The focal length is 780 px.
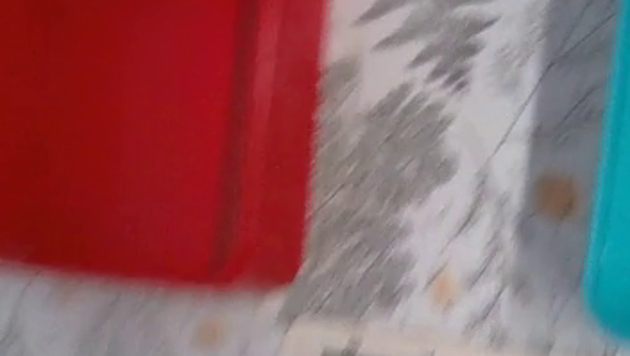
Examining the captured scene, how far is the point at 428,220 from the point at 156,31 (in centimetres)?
19.1

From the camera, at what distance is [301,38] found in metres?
0.378

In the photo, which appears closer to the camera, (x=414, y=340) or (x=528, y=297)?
(x=528, y=297)

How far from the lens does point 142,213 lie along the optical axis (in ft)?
1.438

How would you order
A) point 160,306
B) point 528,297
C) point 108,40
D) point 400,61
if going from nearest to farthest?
1. point 528,297
2. point 400,61
3. point 160,306
4. point 108,40

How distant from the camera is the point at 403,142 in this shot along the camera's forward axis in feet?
1.229

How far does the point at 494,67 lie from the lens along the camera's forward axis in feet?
1.177

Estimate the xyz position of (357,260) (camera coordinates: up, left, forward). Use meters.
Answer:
(-0.040, -0.021, 0.376)

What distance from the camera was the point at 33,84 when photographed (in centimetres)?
47.0

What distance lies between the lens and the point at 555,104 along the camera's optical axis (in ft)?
1.124

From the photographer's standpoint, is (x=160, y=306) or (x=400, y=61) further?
(x=160, y=306)

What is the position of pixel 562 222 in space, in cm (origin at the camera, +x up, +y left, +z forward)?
(-1.9, -11.0, 33.3)

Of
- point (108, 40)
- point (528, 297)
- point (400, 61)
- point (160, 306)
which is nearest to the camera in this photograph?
point (528, 297)

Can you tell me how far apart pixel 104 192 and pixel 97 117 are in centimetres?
4.3

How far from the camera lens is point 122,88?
0.454 metres

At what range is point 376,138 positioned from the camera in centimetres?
38.1

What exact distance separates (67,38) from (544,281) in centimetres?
30.7

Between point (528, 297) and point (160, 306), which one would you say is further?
point (160, 306)

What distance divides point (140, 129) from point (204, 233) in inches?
2.81

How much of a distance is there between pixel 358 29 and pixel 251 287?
0.138 meters

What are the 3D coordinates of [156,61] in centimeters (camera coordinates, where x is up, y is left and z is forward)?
(6.2, 8.4, 44.7)

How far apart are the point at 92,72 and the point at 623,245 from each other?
307 millimetres

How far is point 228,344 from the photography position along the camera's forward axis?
0.403 metres
